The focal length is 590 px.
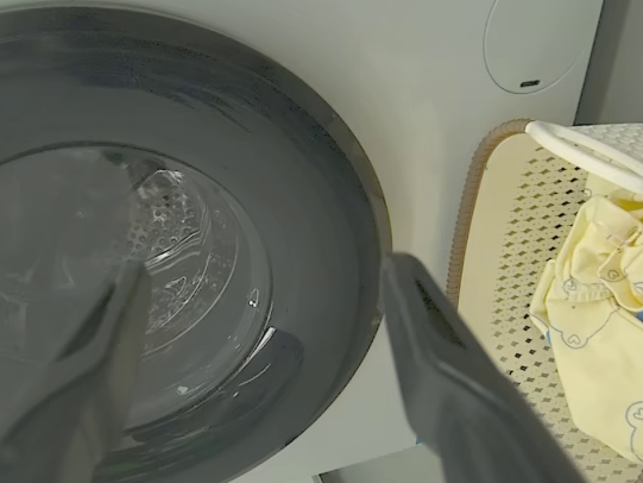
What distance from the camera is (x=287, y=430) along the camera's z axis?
59.0 cm

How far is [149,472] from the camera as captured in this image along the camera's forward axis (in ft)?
1.861

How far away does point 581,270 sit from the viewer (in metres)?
0.511

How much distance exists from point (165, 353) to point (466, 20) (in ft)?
1.306

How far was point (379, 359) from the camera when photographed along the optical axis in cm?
62.0

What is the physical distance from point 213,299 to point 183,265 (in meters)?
0.046

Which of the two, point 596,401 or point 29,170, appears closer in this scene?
point 29,170

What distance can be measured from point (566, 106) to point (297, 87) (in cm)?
27.8

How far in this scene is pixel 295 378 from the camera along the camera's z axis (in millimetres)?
563

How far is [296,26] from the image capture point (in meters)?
0.410

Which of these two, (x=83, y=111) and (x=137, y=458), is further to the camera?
(x=137, y=458)

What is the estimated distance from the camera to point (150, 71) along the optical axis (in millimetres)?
358

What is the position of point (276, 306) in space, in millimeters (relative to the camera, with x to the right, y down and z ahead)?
(-42, 58, 542)

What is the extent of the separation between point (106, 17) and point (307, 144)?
16.0 cm

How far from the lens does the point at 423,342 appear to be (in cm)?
9.4

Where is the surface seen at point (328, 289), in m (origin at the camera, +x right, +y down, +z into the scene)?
(0.005, 0.041, 0.516)

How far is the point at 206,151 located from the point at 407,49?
174mm

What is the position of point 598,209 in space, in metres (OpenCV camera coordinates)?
(0.210, -0.025, 0.468)

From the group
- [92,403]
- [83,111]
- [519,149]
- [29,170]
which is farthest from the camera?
[519,149]

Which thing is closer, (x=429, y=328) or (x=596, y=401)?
(x=429, y=328)

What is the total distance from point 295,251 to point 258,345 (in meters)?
0.122

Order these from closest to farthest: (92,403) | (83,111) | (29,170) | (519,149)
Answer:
1. (92,403)
2. (83,111)
3. (29,170)
4. (519,149)

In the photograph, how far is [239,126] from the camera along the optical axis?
404 mm
